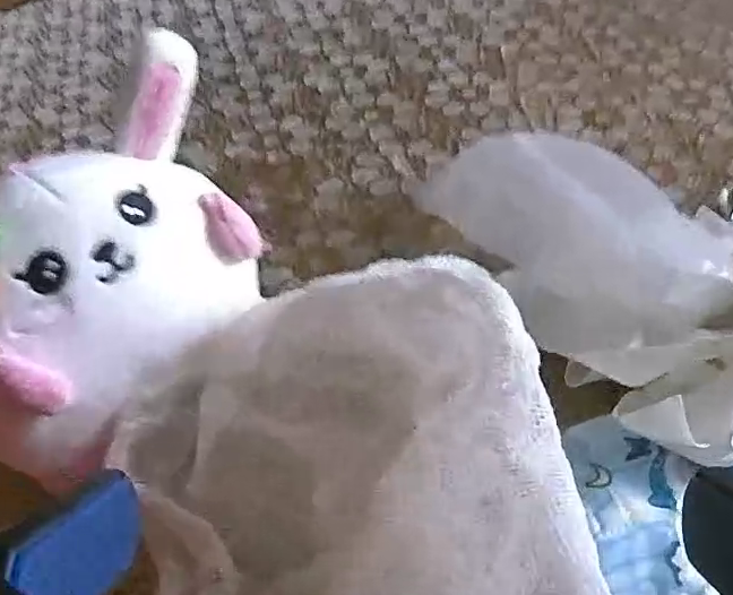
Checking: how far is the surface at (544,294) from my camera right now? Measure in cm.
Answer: 28.4 centimetres
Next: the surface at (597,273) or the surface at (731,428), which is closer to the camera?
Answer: the surface at (731,428)
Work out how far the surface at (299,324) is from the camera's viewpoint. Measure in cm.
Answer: 22.4 centimetres
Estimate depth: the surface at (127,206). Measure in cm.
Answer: 23.3 centimetres
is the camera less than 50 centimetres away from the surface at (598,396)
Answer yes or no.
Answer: yes
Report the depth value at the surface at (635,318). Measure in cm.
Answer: 25.3 centimetres
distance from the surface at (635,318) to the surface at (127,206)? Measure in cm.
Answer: 15.5 centimetres
